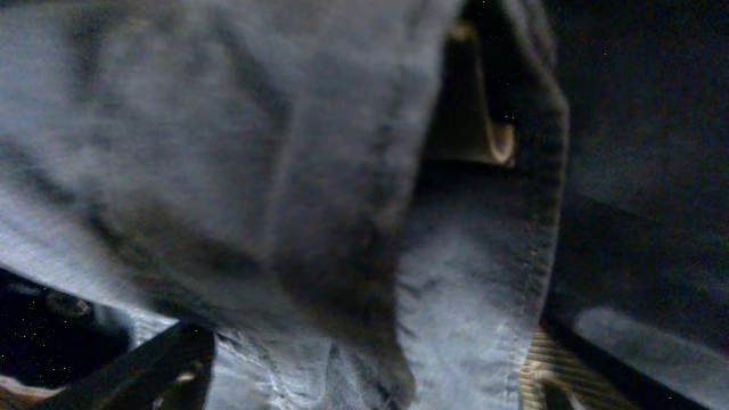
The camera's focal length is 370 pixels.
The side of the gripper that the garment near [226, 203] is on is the left.
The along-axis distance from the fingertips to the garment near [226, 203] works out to 0.012 metres.
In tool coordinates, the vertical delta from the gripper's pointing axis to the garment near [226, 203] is 0.032 metres up.
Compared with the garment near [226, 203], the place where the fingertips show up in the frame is lower.
